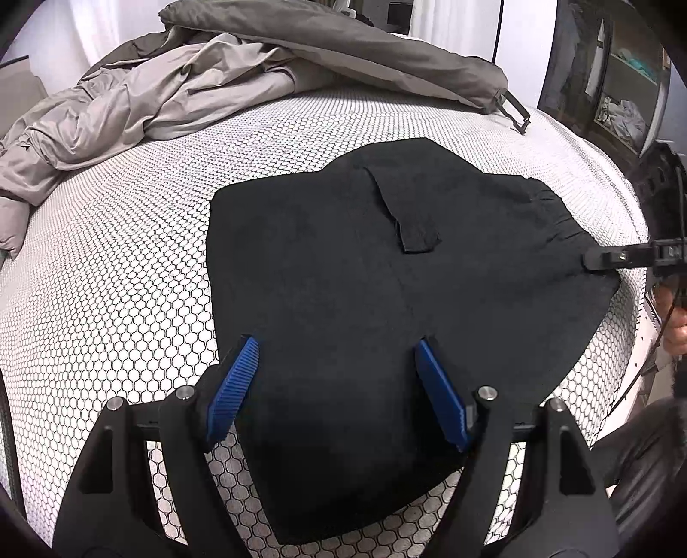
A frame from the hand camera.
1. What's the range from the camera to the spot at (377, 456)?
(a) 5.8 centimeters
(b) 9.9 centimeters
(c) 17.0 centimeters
b
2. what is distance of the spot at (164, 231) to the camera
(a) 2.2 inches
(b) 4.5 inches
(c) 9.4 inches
c
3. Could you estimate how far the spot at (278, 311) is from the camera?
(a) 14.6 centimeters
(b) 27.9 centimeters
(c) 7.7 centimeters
a
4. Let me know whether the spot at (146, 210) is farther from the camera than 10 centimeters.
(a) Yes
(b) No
a
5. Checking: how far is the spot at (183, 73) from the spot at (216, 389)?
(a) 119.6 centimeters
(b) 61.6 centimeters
b
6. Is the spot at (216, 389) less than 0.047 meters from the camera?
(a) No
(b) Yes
a
